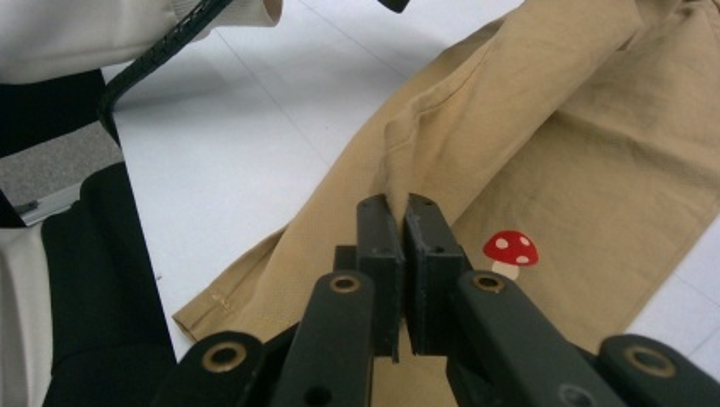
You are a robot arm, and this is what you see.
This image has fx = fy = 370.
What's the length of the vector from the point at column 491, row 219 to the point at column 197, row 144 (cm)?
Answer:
19.3
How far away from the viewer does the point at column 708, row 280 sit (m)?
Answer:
0.161
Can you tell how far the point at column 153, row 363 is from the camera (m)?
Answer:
0.230
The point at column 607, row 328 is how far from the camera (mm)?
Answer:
142
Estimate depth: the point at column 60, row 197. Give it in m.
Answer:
1.118
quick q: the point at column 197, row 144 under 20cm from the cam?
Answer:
no
